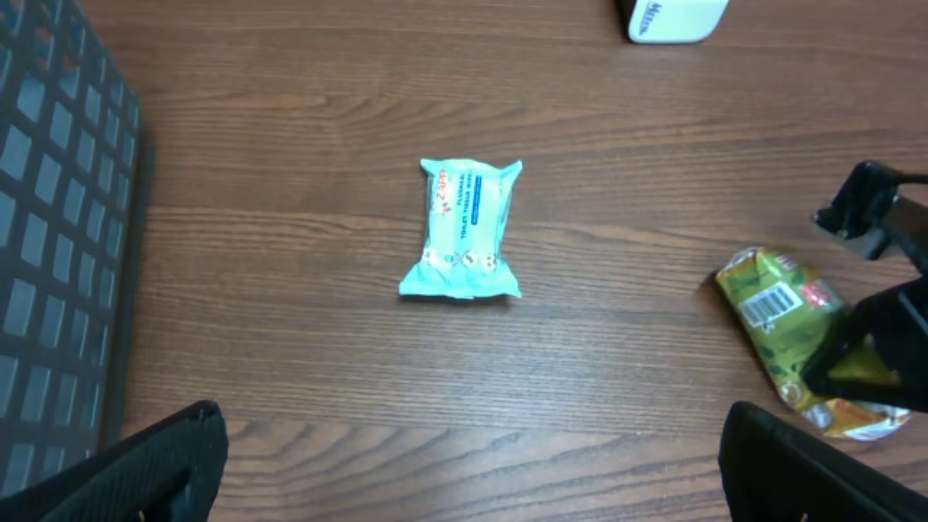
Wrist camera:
Hey, is the packet seen at (461, 270) within 10 cm of your fingertips right now? Answer: no
